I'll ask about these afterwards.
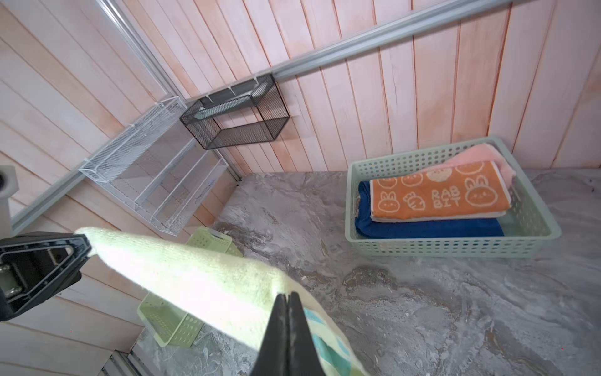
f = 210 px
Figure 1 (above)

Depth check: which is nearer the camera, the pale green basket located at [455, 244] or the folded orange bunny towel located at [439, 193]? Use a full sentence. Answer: Between the pale green basket located at [455, 244] and the folded orange bunny towel located at [439, 193], the lens is nearest to the pale green basket.
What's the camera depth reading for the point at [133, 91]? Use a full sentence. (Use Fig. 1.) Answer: The camera is separated from the point at [133, 91] by 0.717 m.
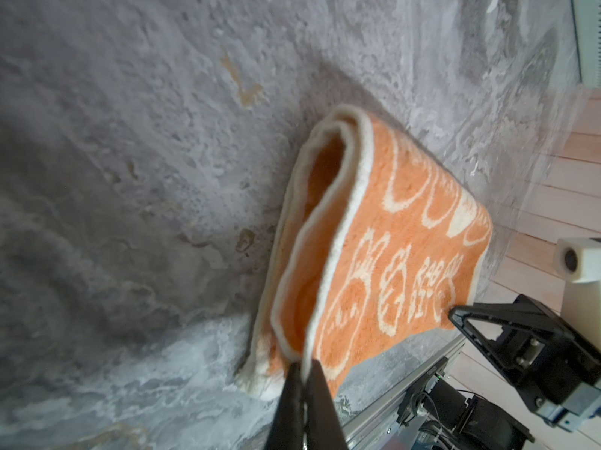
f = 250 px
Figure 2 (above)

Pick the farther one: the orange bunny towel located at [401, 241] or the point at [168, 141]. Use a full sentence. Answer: Of the orange bunny towel located at [401, 241] and the point at [168, 141], the one farther from the camera is the orange bunny towel located at [401, 241].
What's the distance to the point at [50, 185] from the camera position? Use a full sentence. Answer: The distance between the camera and the point at [50, 185] comes out to 0.057 m.
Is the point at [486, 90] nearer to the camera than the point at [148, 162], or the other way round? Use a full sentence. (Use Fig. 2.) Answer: Of the point at [148, 162] and the point at [486, 90], the camera is closer to the point at [148, 162].
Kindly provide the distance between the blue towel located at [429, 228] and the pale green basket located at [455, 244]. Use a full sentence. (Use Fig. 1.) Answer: Measured in 3D, the distance from the blue towel located at [429, 228] to the pale green basket located at [455, 244] is 0.067 m.
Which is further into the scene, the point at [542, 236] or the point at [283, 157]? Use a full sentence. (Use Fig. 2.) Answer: Of the point at [542, 236] and the point at [283, 157], the camera is farther from the point at [542, 236].
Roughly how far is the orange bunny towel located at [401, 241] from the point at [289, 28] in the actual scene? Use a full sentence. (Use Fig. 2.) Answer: From the orange bunny towel located at [401, 241] to the point at [289, 28] it is 0.109 m.
